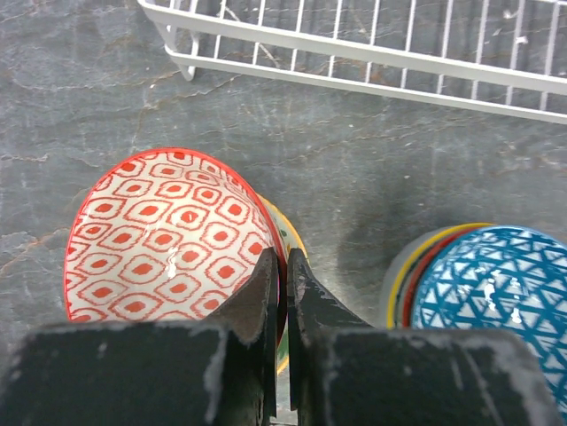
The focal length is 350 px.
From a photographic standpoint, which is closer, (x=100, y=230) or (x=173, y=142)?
(x=100, y=230)

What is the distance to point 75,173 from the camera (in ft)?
0.888

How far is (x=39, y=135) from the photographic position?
0.268m

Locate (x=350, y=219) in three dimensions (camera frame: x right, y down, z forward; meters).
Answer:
(0.050, 0.006, 0.285)

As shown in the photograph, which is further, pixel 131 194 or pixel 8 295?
pixel 8 295

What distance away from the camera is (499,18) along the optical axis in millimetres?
292

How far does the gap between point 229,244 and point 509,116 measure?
269 mm

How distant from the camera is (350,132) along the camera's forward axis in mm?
284

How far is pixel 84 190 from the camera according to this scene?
0.271m

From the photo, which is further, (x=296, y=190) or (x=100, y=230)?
(x=296, y=190)

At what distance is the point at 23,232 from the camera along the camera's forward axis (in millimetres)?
269

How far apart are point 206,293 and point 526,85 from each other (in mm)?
207

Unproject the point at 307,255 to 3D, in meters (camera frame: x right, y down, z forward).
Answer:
(0.015, 0.035, 0.283)

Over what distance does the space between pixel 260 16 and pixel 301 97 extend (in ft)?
0.240

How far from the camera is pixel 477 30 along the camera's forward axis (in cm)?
29.1

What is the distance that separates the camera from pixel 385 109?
11.27 inches

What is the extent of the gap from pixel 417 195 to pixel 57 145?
29.3 cm

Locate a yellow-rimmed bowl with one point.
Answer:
(289, 240)

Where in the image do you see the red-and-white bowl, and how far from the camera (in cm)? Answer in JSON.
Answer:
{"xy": [168, 240], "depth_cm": 17.4}
